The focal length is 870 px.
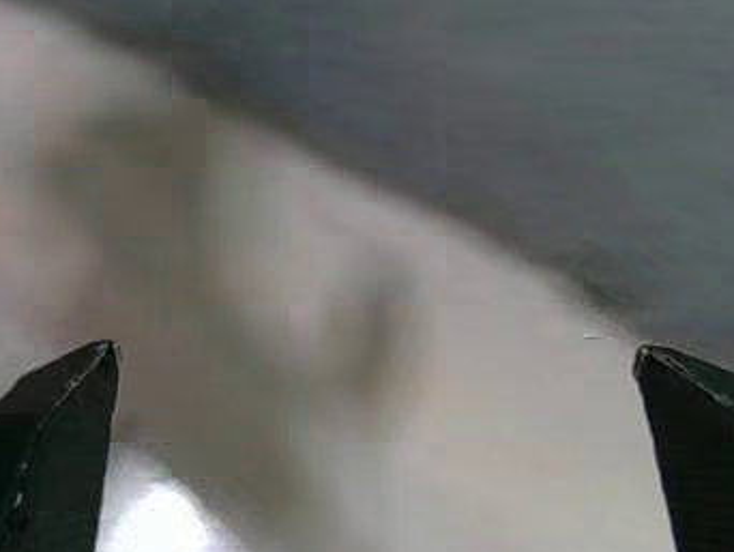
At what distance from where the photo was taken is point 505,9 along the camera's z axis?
0.585 feet

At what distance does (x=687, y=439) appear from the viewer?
0.333 ft

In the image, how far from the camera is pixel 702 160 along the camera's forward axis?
0.186 m

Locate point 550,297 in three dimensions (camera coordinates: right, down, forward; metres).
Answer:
(0.044, 0.005, 0.211)

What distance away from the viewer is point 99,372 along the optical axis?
0.104 m

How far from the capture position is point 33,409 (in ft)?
0.284

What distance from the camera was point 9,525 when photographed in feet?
0.226

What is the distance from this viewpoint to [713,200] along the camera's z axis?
0.190 m

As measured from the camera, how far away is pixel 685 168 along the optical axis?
0.616 ft

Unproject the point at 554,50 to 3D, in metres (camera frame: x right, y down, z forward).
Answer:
(0.039, -0.047, 0.181)

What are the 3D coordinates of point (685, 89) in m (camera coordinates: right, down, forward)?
(0.065, -0.038, 0.180)

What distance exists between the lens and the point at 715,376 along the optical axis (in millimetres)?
100
